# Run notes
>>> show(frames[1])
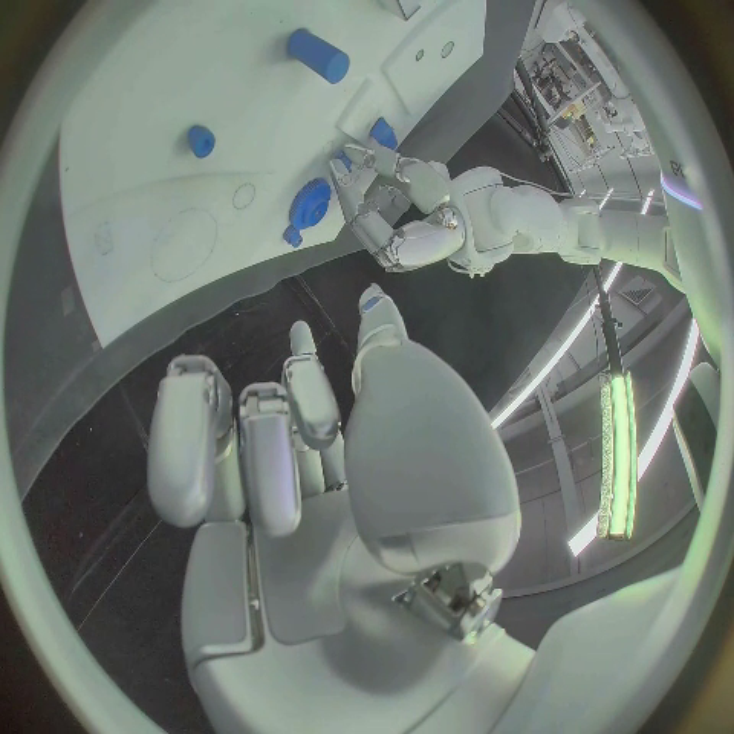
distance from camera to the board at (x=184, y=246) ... 135 mm
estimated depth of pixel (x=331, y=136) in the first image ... 165 mm
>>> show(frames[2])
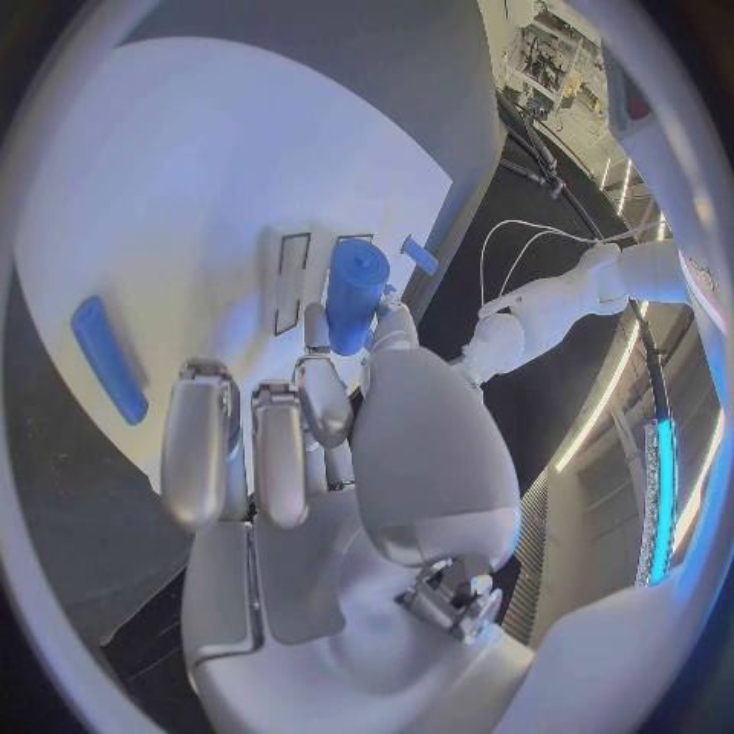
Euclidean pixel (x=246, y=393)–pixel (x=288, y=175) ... 126 mm
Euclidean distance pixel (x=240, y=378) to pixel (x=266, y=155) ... 114 mm
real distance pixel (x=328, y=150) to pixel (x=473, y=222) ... 645 mm
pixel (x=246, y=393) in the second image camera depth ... 149 mm
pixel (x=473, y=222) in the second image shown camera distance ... 537 mm
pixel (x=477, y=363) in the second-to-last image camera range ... 857 mm
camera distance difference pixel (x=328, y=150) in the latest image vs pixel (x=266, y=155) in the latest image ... 21 mm
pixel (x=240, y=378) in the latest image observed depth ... 134 mm
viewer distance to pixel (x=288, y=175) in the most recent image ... 80 mm
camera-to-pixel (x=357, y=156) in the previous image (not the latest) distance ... 194 mm
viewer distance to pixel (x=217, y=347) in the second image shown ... 103 mm
